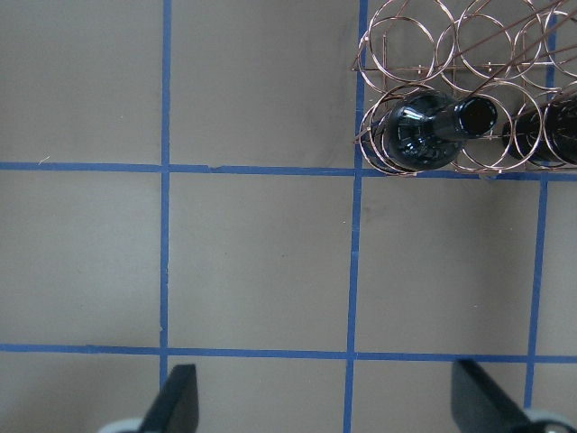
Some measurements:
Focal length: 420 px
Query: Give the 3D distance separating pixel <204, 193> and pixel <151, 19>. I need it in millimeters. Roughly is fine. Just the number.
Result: 223
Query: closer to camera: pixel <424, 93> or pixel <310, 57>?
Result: pixel <424, 93>
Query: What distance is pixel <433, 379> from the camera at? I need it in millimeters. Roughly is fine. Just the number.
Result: 549
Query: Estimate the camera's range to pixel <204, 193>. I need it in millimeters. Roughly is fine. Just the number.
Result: 530
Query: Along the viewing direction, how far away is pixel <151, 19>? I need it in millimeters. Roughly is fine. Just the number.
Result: 513
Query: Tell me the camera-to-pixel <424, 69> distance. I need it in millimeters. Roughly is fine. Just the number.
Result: 517
